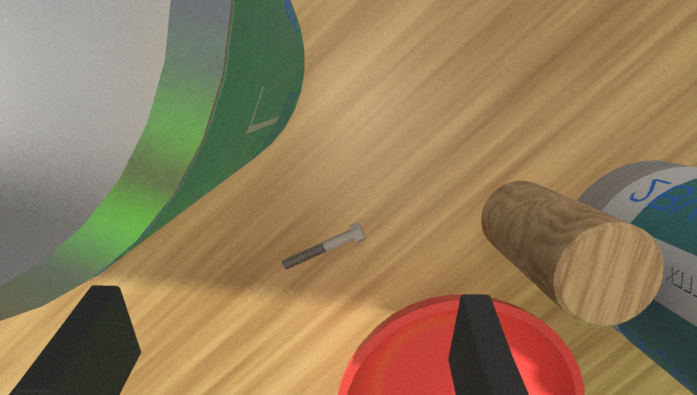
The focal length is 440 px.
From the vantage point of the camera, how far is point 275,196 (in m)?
0.153

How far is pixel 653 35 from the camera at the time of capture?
145 millimetres

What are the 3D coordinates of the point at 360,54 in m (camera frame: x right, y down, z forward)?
(0.004, -0.046, 0.144)

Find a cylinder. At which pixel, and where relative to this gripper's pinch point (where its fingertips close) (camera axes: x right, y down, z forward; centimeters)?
(574,253), offset (6.7, -2.0, -1.4)

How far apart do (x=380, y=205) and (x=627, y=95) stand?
9.1 cm

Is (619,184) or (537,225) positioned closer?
(537,225)

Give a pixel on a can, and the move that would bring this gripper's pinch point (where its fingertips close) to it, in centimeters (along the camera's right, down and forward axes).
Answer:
(126, 123), offset (-0.5, -4.0, -7.7)

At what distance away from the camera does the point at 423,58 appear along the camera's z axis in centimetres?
14.5

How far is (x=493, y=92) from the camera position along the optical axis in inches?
5.82

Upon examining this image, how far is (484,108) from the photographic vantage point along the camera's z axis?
149 millimetres

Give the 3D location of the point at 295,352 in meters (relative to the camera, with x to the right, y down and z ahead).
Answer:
(-0.020, 0.058, 0.167)

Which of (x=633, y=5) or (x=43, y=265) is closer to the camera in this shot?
(x=43, y=265)

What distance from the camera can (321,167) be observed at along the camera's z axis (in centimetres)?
15.2

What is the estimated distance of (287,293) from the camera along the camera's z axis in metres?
0.161

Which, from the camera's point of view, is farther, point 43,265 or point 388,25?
point 388,25

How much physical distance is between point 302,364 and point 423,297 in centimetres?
5.3

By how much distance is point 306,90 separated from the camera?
0.146 m

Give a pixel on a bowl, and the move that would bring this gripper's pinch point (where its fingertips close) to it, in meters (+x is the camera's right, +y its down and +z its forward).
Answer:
(428, 348), offset (0.044, 0.023, 0.048)

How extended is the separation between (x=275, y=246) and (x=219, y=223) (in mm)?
21

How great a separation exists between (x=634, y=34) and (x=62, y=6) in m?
0.164

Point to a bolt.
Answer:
[325, 246]
